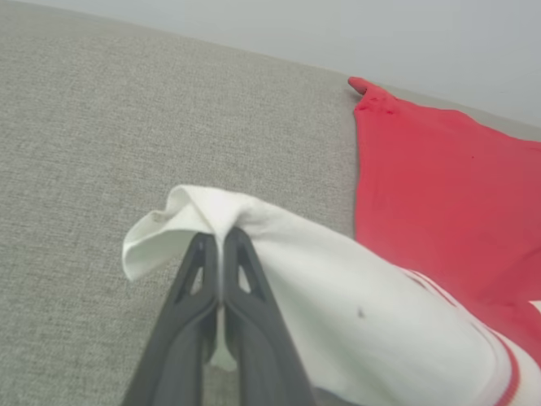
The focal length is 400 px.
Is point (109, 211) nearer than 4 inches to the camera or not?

No

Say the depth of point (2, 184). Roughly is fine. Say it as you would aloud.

Seven inches

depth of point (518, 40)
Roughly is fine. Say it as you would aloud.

Twenty-three inches

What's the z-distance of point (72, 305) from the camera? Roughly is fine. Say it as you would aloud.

Six inches

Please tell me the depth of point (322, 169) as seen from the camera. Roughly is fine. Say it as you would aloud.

Eleven inches

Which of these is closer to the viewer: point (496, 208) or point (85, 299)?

Point (85, 299)

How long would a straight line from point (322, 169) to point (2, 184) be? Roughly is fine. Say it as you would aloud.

Seven inches

